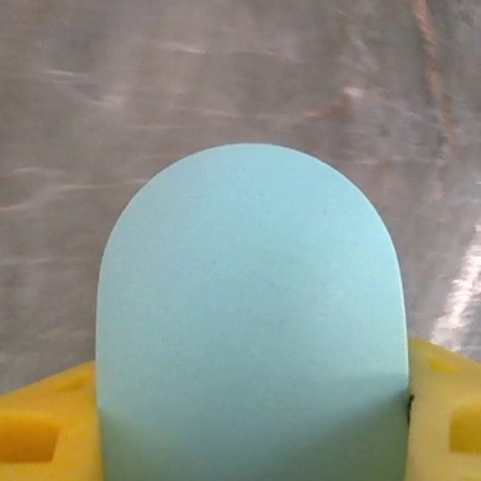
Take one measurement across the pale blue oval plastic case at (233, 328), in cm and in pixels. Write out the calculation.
Actual span ≈ 4.0 cm
Edges: (96, 328), (405, 328)
Span in pixels = 405 - 96 = 309 px
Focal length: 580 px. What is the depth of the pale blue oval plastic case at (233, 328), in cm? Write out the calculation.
Depth = focal length × actual span / span in pixels = 580 × 4.0 / 309 = 7.5 cm
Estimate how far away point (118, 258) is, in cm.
7.5
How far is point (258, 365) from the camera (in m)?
0.07
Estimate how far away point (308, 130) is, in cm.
14.0
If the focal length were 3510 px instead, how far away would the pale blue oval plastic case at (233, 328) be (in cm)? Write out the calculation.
Depth = focal length × actual span / span in pixels = 3510 × 4.0 / 309 = 45.4 cm
